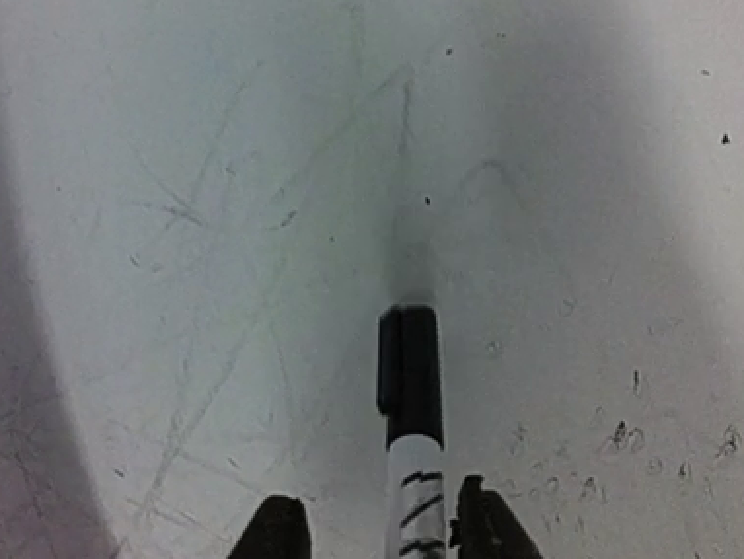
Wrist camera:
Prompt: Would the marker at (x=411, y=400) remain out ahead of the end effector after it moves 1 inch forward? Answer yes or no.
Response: Yes

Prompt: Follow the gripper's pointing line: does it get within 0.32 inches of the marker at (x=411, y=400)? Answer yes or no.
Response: No

